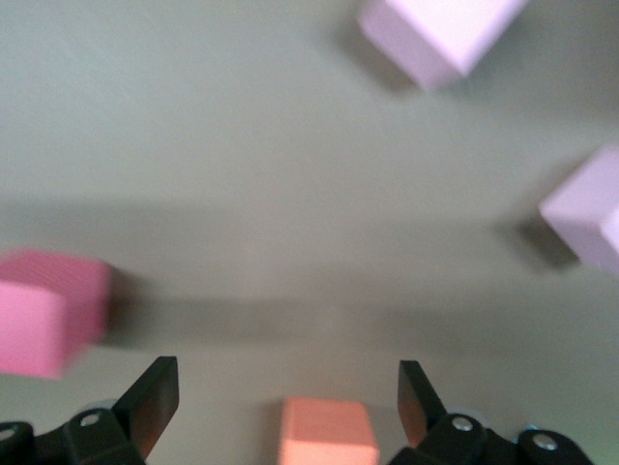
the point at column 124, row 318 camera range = 11 inches
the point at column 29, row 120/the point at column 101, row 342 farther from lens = the point at column 101, row 342
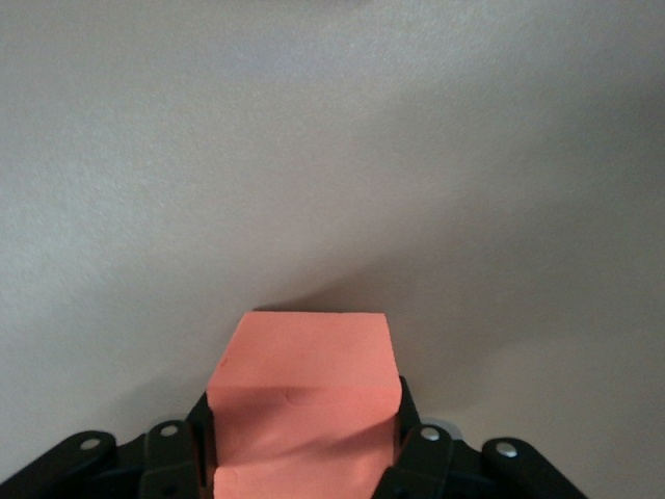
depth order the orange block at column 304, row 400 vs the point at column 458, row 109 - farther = the point at column 458, row 109
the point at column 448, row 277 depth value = 7 inches
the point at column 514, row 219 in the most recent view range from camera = 7 inches
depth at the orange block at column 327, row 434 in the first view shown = 10 inches
